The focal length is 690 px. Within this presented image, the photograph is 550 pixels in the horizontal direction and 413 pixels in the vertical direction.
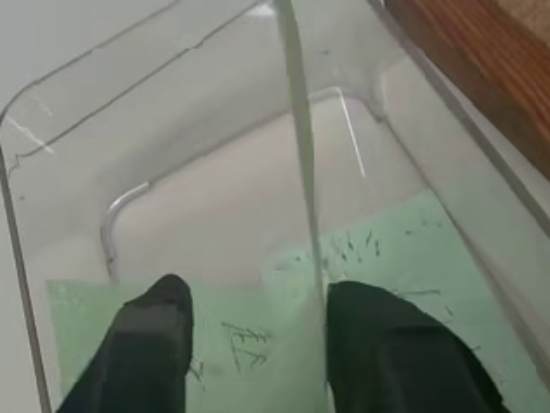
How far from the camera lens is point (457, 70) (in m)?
0.216

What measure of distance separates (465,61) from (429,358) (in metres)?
0.155

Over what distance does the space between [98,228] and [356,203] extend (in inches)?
3.55

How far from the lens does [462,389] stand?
0.069m

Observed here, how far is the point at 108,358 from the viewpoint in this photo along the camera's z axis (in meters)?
0.072

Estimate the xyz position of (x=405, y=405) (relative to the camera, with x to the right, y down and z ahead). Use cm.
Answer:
(1.3, 2.0, 6.7)

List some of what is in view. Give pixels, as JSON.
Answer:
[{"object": "clear box", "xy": [40, 122]}]

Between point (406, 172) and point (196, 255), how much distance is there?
0.069m

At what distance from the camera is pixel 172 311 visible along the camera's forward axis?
8.3cm

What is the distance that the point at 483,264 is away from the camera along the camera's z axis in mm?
186

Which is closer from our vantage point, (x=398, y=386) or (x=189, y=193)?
(x=398, y=386)

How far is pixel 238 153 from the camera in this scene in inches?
9.17

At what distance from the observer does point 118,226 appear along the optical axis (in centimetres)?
23.2

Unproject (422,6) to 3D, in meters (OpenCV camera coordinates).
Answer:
(0.046, -0.063, 0.225)

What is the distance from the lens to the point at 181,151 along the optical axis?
24.0 centimetres

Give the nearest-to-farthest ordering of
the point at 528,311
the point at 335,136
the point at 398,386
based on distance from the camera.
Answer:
1. the point at 398,386
2. the point at 528,311
3. the point at 335,136

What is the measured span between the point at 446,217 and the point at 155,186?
99 mm
